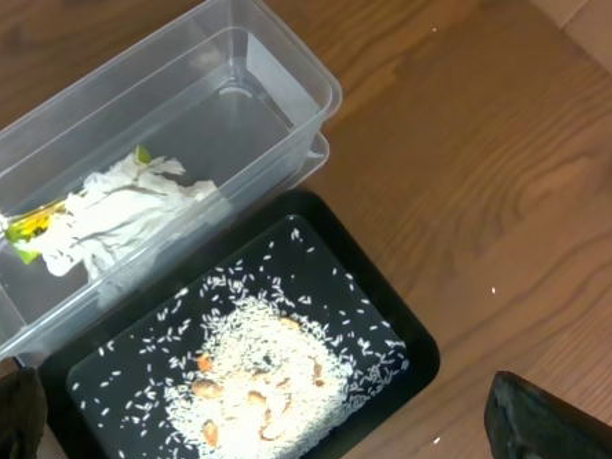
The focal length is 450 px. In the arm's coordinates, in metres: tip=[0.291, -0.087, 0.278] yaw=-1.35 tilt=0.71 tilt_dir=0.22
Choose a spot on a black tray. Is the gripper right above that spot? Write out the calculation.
Black tray: pixel (328, 273)
Spot straight below the gripper: (260, 385)
Gap right in the image ≈ 0.059 m
Gap up in the image ≈ 0.095 m
Image right, in the arm's axes = (cos(yaw), sin(yaw)) = (cos(-1.35), sin(-1.35)) = (0.219, -0.976)
Image up, in the arm's axes = (-sin(yaw), cos(yaw)) = (0.976, 0.219)
Move = gap right × image right + gap up × image up = 0.059 × (0.219, -0.976) + 0.095 × (0.976, 0.219) = (0.106, -0.037) m
Target = tip + move = (0.291, -0.087) + (0.106, -0.037) = (0.397, -0.124) m
Distance to move = √(0.106² + (-0.037)²) = 0.112 m
Lined up (within 0.02 m)? 0.112 ≥ 0.02, so no
